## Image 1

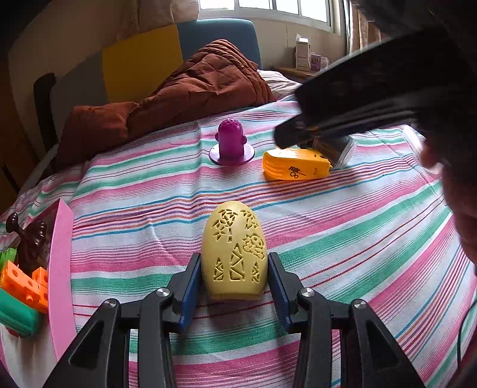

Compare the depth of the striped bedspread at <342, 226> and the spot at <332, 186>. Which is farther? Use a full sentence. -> Between the spot at <332, 186> and the striped bedspread at <342, 226>, the one that lies farther from the camera is the spot at <332, 186>.
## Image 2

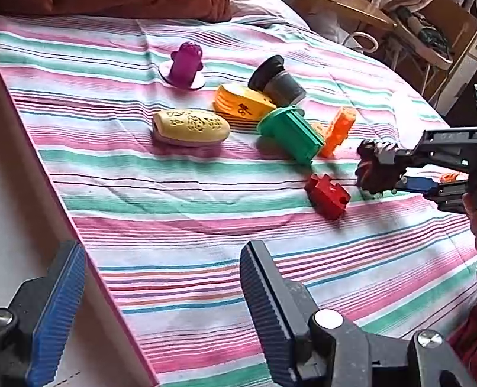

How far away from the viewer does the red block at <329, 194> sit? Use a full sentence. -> Measured from the camera, the red block at <329, 194> is 340 millimeters away.
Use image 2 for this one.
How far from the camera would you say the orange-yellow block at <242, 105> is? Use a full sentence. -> The camera is separated from the orange-yellow block at <242, 105> by 385 millimeters.
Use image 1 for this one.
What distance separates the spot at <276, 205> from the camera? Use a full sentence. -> The estimated depth of the spot at <276, 205> from the camera is 157 millimeters.
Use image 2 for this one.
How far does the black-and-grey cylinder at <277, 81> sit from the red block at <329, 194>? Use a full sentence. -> Between the red block at <329, 194> and the black-and-grey cylinder at <277, 81>, the distance is 155 millimeters.
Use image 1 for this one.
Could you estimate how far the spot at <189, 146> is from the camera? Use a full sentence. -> The photo places the spot at <189, 146> at a depth of 239 millimeters.
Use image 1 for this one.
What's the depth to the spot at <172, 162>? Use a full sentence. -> The depth of the spot at <172, 162> is 214 millimeters.
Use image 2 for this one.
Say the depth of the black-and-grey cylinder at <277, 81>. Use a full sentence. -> Seen from the camera, the black-and-grey cylinder at <277, 81> lies at a depth of 412 millimeters.
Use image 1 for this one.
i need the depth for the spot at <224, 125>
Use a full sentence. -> The spot at <224, 125> has a depth from the camera of 189 millimeters.
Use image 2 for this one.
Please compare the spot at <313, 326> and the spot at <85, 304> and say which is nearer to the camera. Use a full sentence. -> Comparing how far the spot at <313, 326> and the spot at <85, 304> are from the camera, the nearer is the spot at <313, 326>.
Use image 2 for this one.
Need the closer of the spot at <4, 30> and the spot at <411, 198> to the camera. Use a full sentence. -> Looking at the spot at <4, 30> and the spot at <411, 198>, what sits nearer the lens is the spot at <4, 30>.
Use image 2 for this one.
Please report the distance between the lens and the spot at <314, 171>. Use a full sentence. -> The range from the camera to the spot at <314, 171> is 383 millimeters.
